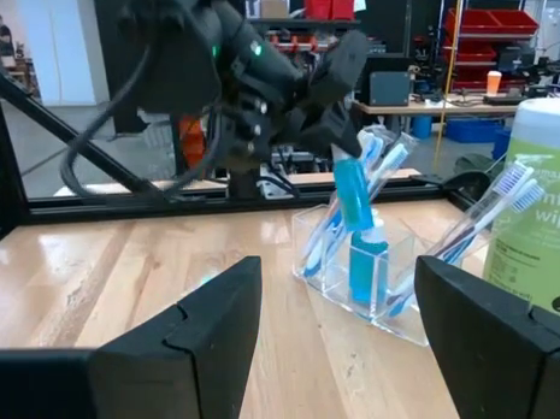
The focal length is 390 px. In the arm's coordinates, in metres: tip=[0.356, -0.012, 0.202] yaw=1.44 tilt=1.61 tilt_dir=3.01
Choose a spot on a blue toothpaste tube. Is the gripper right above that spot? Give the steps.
Blue toothpaste tube: at (367, 271)
Spot straight below the gripper: below the image
Offset right in the image ≈ 0.053 m
Offset up in the image ≈ 0.251 m
Image right, in the arm's axes = (cos(yaw), sin(yaw)) = (cos(1.44), sin(1.44)) = (0.130, 0.991)
Image up, in the arm's axes = (-sin(yaw), cos(yaw)) = (-0.991, 0.130)
Move = offset right × image right + offset up × image up = 0.053 × (0.130, 0.991) + 0.251 × (-0.991, 0.130) = (-0.242, 0.085) m
Target = tip + move = (0.356, -0.012) + (-0.242, 0.085) = (0.114, 0.073) m
Length of the move = √((-0.242)² + 0.085²) = 0.256 m
Lined up (within 0.02 m)? 0.256 ≥ 0.02, so no
